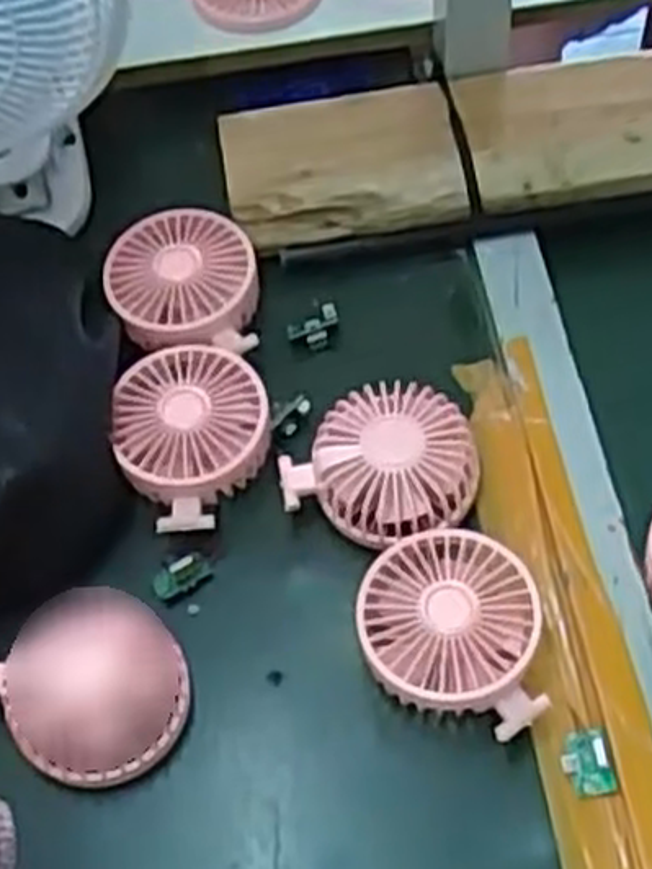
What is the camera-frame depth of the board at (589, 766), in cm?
57.7
